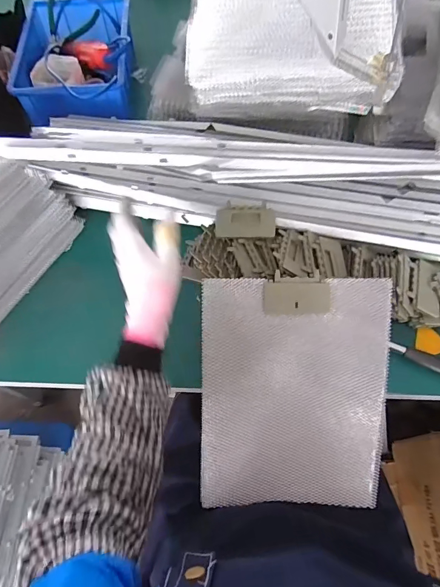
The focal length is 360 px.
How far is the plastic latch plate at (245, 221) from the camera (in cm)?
51.6
